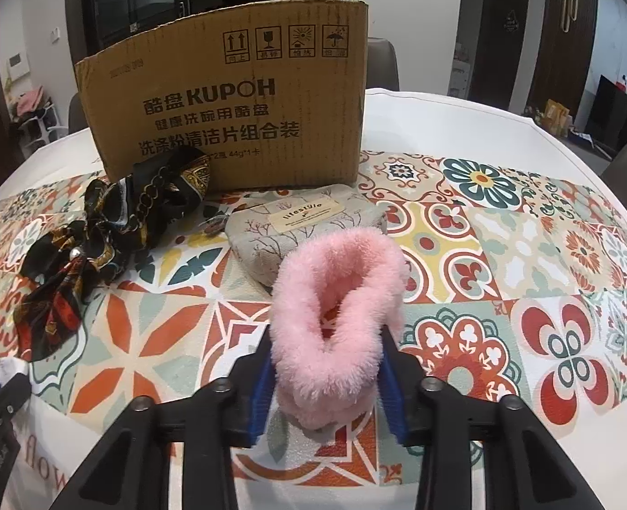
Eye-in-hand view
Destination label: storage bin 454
(1) At what distance from the camera does the fluffy pink headband @ column 340, row 272 appear?
Solution: approx. 0.13m
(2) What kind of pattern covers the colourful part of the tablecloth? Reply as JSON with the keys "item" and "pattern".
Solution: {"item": "tablecloth", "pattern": "patchwork of decorative tiles with floral motifs"}
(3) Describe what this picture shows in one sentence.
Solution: A black gripper with blue pads holds a fluffy pink band over a table with a colourful cloth, with a patterned pouch, a dark scarf-like item and a cardboard box behind it.
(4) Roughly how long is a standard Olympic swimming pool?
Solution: 50 metres
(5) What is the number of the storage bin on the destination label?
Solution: Bin 454
